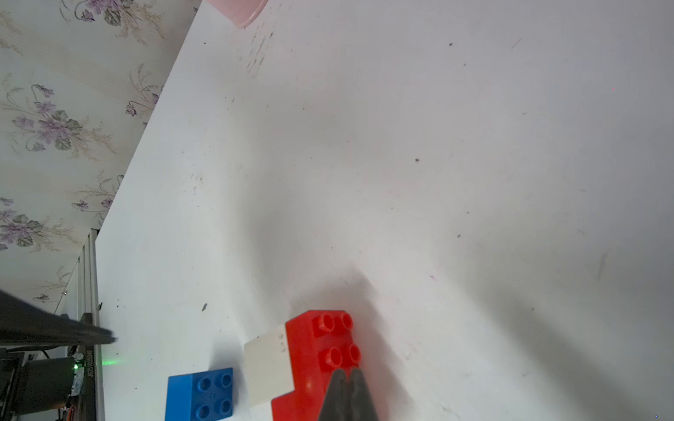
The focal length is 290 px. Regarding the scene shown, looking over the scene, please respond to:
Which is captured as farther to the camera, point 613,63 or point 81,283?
point 81,283

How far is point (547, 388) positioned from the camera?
10.6 centimetres

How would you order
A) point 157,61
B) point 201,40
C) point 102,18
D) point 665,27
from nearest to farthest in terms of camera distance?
point 665,27 < point 201,40 < point 102,18 < point 157,61

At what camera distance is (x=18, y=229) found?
56.5 cm

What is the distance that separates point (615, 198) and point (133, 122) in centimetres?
71.5

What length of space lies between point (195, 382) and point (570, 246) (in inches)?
9.11

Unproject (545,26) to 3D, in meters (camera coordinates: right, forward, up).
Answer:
(0.099, 0.139, 0.081)

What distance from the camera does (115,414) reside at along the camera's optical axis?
0.337 m

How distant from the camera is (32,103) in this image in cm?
49.7

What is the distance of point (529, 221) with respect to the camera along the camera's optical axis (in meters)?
0.123

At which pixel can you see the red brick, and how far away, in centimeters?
[315, 366], 13.6 centimeters

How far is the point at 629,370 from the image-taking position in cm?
9.4

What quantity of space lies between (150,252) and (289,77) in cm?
28.0

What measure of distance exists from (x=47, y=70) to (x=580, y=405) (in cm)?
73.8

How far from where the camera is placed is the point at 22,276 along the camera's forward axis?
23.89 inches

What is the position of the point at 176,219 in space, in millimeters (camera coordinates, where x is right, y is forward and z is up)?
(-190, 348, -10)

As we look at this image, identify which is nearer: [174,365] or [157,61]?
[174,365]

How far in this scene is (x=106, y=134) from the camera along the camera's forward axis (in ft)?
1.876

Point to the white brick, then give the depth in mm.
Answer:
(269, 373), 155 mm
